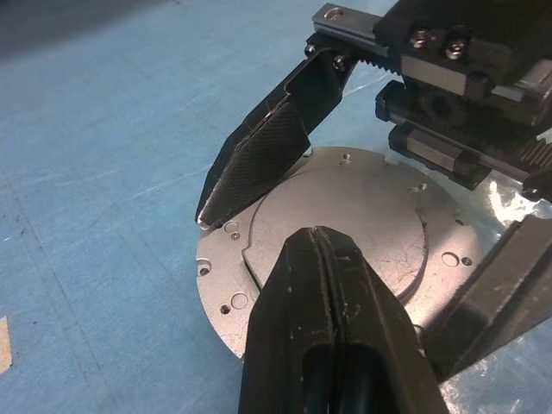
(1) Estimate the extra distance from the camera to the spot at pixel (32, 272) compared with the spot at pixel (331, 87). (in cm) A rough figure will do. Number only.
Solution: 4
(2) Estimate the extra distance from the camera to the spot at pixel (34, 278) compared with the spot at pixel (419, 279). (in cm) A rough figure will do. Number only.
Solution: 5
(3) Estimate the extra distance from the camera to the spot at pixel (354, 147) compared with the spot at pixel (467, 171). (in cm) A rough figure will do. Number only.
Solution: 9
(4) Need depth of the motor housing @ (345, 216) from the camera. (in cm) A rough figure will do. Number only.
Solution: 12
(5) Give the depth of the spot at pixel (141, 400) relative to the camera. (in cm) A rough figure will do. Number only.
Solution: 12
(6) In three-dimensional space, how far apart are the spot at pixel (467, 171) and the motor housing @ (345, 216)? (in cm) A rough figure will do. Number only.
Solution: 4
